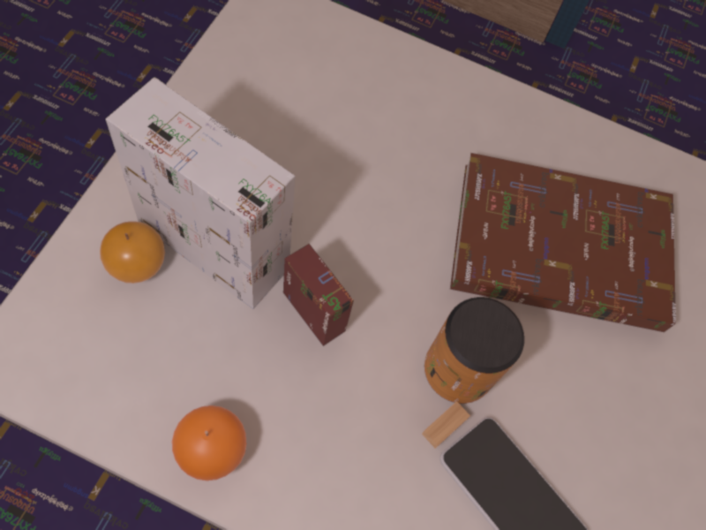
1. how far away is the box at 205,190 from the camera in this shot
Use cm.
Approx. 63.2 cm.
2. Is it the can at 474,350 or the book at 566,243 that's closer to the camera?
The can.
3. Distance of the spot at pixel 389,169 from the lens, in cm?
Approx. 88.5 cm.
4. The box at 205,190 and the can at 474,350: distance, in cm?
Approx. 27.4 cm.
